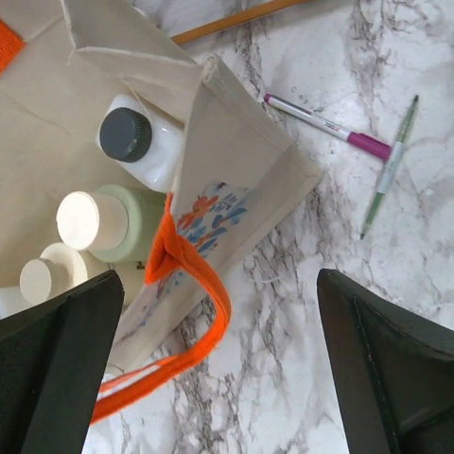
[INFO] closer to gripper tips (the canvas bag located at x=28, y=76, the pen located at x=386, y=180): The canvas bag.
